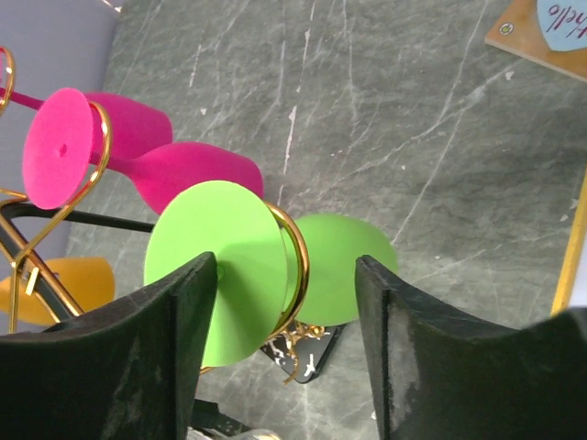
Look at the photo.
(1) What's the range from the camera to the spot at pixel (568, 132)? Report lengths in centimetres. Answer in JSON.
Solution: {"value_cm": 34.0}
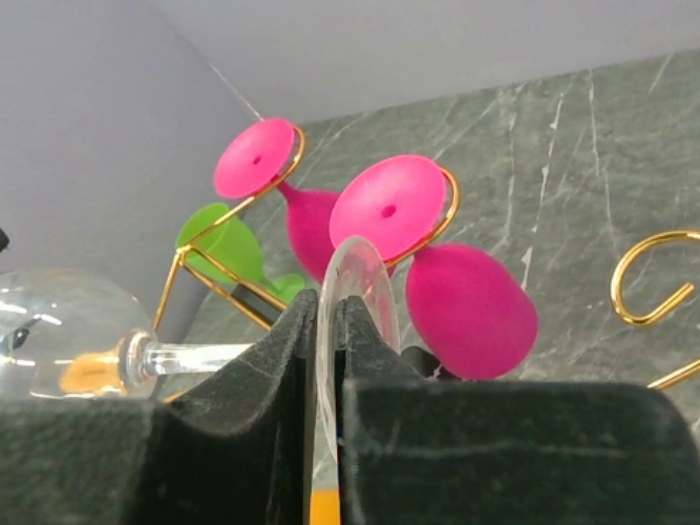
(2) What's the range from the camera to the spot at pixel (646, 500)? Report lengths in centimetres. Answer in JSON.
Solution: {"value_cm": 3.1}
